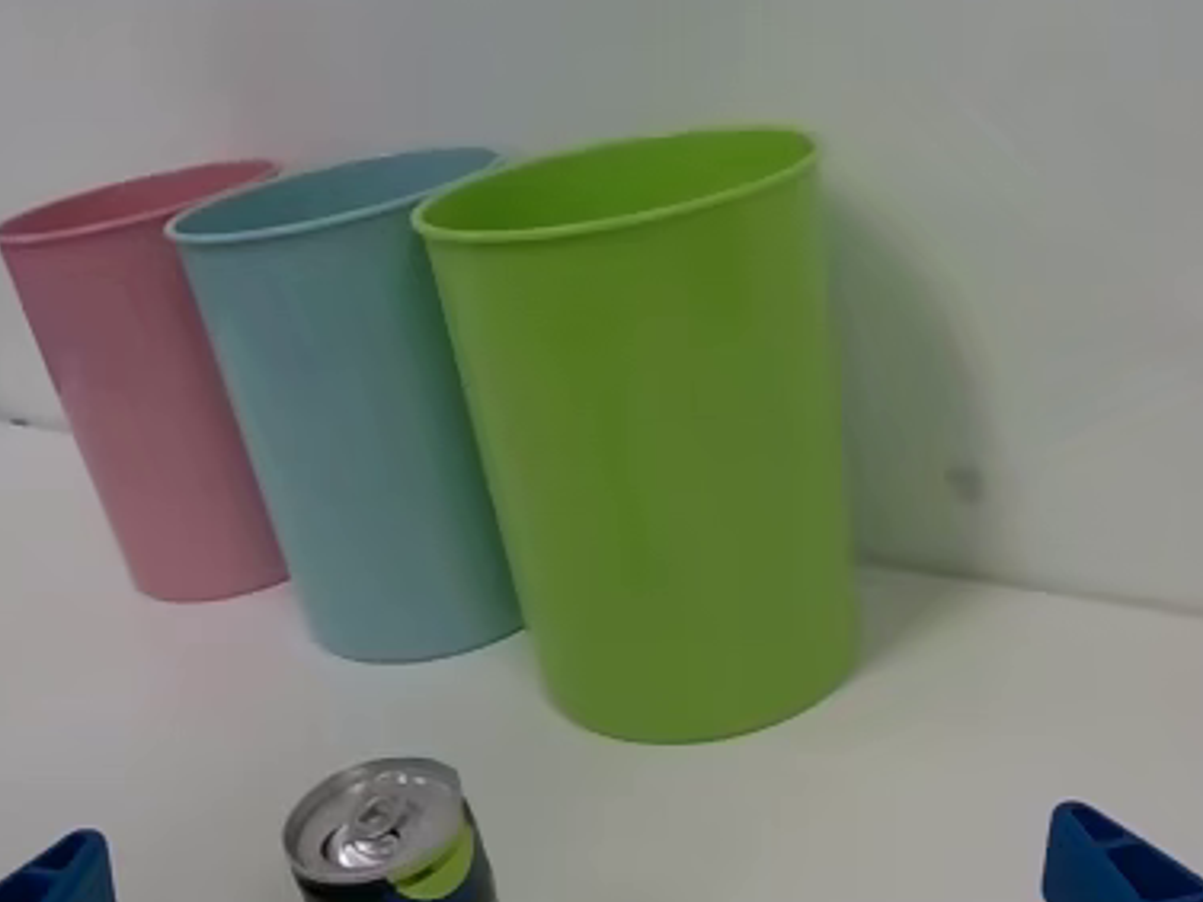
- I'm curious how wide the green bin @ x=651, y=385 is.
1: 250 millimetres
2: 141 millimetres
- 2: 141 millimetres
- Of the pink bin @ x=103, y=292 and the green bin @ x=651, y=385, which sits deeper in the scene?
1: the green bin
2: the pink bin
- 2: the pink bin
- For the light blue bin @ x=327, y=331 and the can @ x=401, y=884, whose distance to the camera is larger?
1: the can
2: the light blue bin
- 2: the light blue bin
